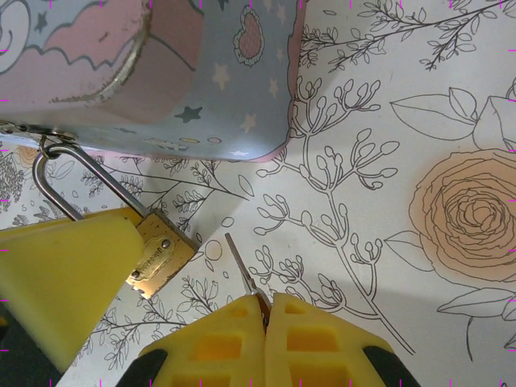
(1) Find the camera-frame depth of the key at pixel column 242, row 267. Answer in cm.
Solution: 12.7cm
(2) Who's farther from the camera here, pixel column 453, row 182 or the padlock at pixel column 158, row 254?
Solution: The padlock at pixel column 158, row 254
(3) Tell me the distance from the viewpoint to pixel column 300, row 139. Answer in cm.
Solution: 12.1cm
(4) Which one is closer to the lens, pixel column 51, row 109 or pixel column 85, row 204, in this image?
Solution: Pixel column 51, row 109
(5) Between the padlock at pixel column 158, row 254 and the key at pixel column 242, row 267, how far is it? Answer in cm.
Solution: 3.5cm
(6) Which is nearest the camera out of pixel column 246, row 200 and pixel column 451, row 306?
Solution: Pixel column 451, row 306
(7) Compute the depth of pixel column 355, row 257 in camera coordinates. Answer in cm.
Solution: 10.7cm
